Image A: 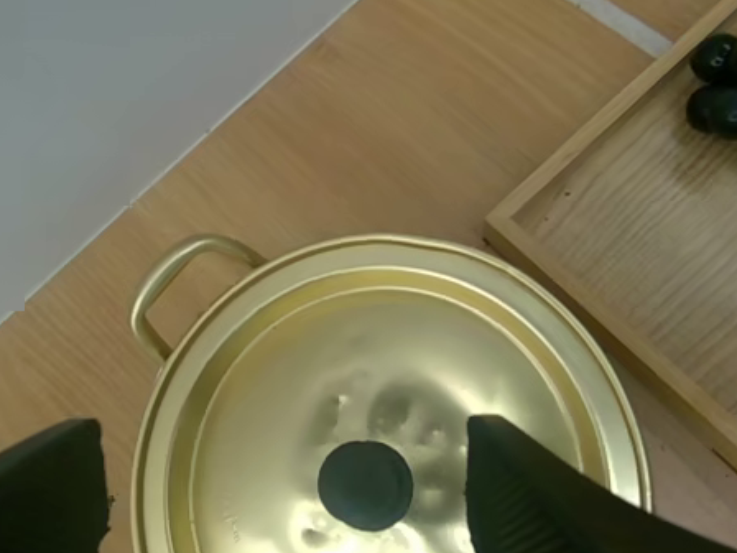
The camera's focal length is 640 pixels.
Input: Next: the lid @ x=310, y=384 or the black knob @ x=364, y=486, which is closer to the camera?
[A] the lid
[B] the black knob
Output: [B] the black knob
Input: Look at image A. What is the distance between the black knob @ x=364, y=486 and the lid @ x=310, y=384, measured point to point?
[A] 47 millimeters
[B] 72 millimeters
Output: [A] 47 millimeters
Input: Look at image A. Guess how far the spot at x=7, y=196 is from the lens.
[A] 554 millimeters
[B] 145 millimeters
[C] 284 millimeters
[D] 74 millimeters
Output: [C] 284 millimeters
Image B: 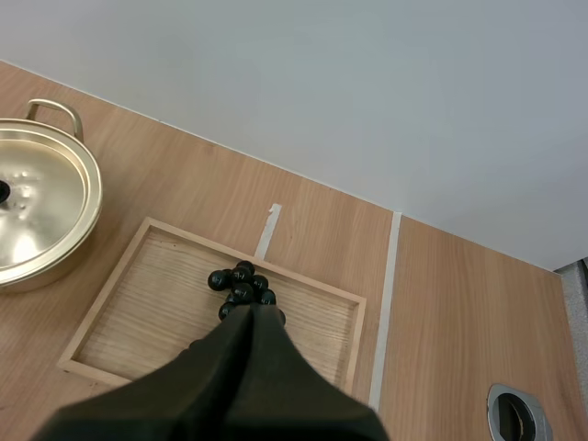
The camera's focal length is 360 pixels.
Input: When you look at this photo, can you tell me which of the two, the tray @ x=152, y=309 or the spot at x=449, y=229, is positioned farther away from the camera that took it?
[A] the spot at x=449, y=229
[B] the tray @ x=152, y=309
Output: [A] the spot at x=449, y=229
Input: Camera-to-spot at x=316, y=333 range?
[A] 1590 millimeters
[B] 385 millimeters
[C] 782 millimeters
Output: [B] 385 millimeters
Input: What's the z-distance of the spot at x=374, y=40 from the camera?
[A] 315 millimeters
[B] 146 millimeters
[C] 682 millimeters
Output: [A] 315 millimeters
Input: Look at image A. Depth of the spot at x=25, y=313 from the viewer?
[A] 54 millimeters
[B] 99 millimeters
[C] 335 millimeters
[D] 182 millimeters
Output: [C] 335 millimeters
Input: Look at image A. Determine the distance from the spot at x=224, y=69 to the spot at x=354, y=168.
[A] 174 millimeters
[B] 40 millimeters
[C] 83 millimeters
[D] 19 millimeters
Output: [C] 83 millimeters
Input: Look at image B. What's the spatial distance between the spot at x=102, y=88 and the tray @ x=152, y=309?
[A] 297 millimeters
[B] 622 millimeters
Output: [A] 297 millimeters
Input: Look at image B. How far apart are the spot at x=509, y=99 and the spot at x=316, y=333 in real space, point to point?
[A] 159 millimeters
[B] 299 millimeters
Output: [B] 299 millimeters
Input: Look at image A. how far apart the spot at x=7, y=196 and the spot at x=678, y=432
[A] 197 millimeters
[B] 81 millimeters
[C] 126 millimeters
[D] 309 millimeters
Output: [D] 309 millimeters
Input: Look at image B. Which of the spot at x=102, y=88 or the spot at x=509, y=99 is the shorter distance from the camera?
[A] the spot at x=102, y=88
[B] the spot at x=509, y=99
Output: [B] the spot at x=509, y=99
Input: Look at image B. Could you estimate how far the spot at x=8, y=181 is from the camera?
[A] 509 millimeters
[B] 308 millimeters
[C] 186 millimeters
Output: [B] 308 millimeters
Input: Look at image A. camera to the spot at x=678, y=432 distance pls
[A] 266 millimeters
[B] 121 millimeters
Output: [A] 266 millimeters
